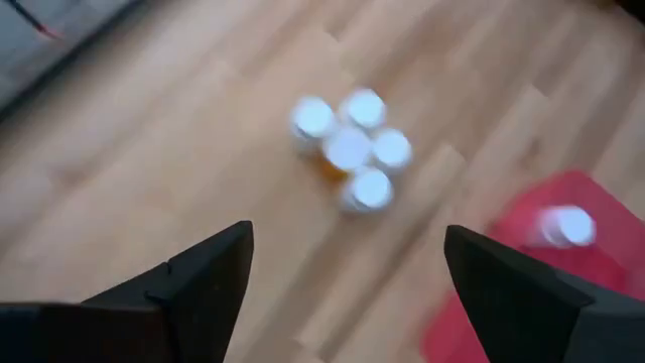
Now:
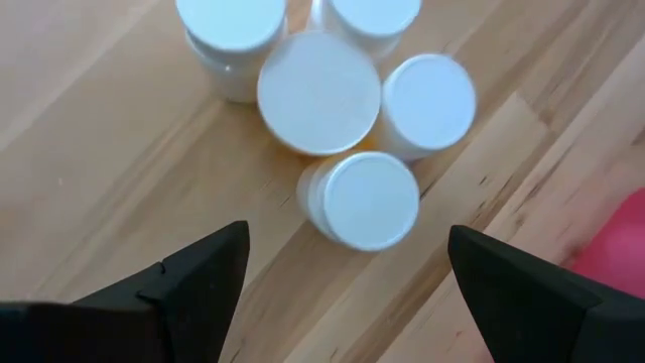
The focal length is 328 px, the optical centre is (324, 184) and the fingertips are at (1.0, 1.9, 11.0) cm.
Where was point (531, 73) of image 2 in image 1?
[452, 131]
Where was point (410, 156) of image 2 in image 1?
[388, 173]
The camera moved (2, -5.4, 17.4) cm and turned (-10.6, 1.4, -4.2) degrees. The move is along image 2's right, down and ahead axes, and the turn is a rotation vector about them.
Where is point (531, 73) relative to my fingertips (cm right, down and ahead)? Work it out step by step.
In image 1: (452, 131)
Lens distortion: small
Without the rotation = (452, 131) rotated by (10.6, -1.4, 4.2) degrees = (454, 77)
Shift in x = 454 − 531 = -77 px
Pixels from centre = 454 − 324 = 130 px
Depth = (focal length × move right − pixels from centre × move ahead) ÷ shift = (328 × 2 − 130 × 17.4) ÷ (-77) = (656 − 2262) ÷ (-77) = -1606 ÷ (-77) = 20.9 cm
Right of the camera ≈ 13.4 cm
Down from the camera ≈ -7.2 cm
From the fingertips = (right, down, depth) − fingertips = (13.4, -7.2, 20.9) − (1.0, 1.9, 11.0) = (12.4, -9.1, 9.9) cm
Is that point where the fingertips would close? no
